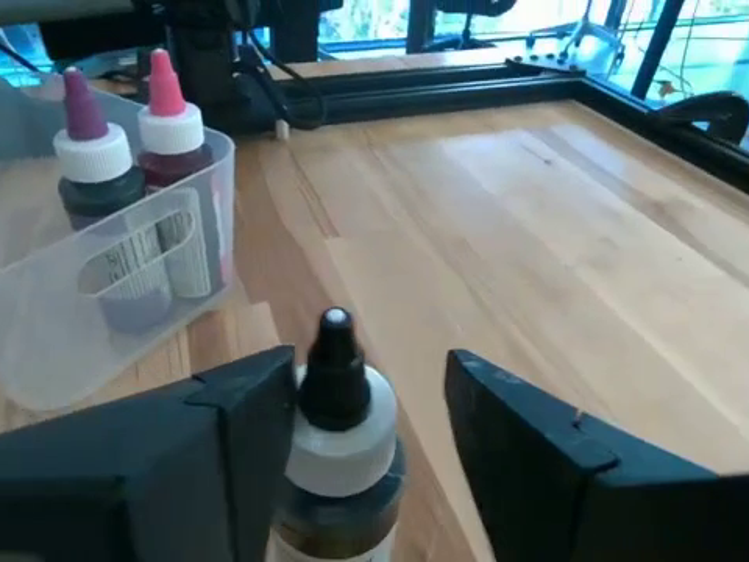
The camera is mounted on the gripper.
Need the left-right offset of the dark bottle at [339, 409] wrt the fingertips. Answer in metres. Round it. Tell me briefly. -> 0.01 m to the left, approximately.
